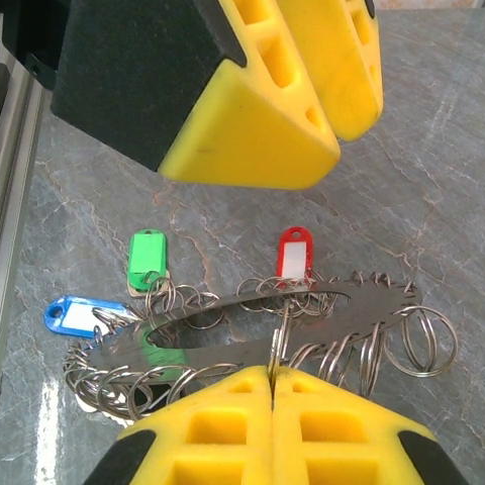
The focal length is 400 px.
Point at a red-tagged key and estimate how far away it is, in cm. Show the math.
Pixel: (295, 247)
Opposite edges: (278, 251), (311, 253)
Size in the image = √((311 - 278)² + (253 - 251)²) = 33 px
Physical size ≈ 2.1 cm
Depth = focal length · physical size / size in the image = 400 · 2.1 / 33 = 25.5 cm
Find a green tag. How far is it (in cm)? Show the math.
Pixel: (147, 257)
Opposite edges: (128, 260), (166, 260)
Size in the image = 166 - 128 = 38 px
Physical size ≈ 2.2 cm
Depth = focal length · physical size / size in the image = 400 · 2.2 / 38 = 23.2 cm
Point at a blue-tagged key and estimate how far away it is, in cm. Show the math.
Pixel: (68, 315)
Opposite edges: (84, 337), (89, 298)
Size in the image = √((89 - 84)² + (337 - 298)²) = 39 px
Physical size ≈ 2.2 cm
Depth = focal length · physical size / size in the image = 400 · 2.2 / 39 = 22.6 cm
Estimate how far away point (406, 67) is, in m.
0.47
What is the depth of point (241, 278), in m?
0.24
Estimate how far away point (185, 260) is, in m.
0.25
